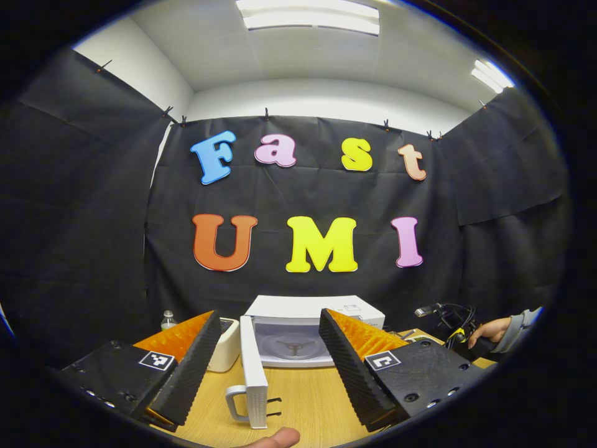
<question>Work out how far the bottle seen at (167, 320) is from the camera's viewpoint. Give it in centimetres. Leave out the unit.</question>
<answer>43.1</answer>
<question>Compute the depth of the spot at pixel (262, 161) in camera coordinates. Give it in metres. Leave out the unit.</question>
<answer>0.946</answer>
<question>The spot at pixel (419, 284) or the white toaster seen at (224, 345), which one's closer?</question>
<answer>white toaster seen at (224, 345)</answer>
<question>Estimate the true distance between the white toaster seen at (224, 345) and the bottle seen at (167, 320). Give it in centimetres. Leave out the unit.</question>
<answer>19.9</answer>
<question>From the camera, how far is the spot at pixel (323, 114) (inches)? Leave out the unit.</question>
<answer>43.5</answer>
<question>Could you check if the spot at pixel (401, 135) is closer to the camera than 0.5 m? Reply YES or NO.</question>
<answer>NO</answer>
